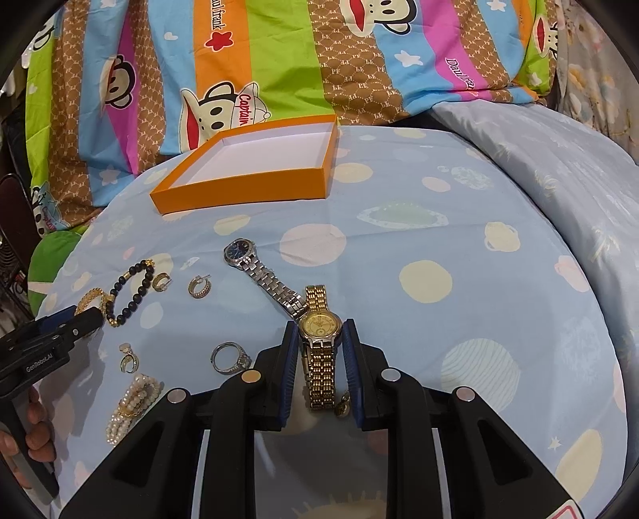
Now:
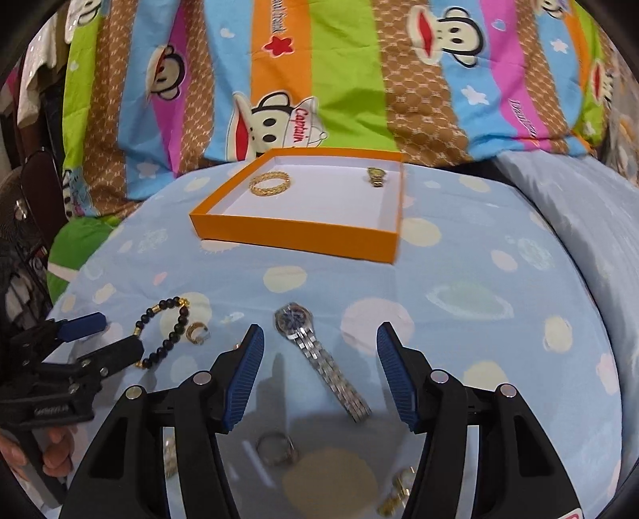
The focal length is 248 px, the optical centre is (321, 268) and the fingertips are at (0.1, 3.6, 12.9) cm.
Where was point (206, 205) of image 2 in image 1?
[164, 184]
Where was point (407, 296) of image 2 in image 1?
[339, 219]
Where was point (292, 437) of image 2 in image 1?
[242, 344]
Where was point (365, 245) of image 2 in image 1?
[298, 186]
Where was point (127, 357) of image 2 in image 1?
[101, 317]
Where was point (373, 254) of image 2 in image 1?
[307, 193]
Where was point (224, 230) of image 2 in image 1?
[180, 201]
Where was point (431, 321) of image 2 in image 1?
[364, 234]
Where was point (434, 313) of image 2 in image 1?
[366, 228]
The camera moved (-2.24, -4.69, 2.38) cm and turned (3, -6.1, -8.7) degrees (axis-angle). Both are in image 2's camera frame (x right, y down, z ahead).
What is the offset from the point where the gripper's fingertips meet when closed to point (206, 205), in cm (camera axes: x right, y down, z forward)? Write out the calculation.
In image 1: (164, 184)
Lens distortion: too large to triangulate
Depth ≈ 25.3 cm
Right of the camera ≈ -13.0 cm
Down from the camera ≈ -7.1 cm
Offset = (right, down, depth) − fingertips = (-13.0, -7.1, 25.3) − (0.1, 3.6, 12.9) = (-13.1, -10.7, 12.4) cm
Between the fingers? no
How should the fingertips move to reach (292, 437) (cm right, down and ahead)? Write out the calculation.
In image 1: (242, 344)
Lens distortion: too large to triangulate
Depth ≈ 11.2 cm
Right of the camera ≈ -1.5 cm
Down from the camera ≈ 9.3 cm
Offset = (right, down, depth) − fingertips = (-1.5, 9.3, 11.2) − (0.1, 3.6, 12.9) = (-1.6, 5.7, -1.7) cm
Between the fingers? no
